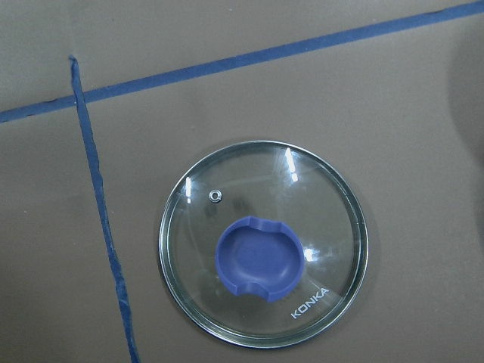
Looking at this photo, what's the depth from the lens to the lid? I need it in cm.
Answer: 25.4 cm
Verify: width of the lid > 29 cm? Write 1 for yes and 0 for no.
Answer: 0
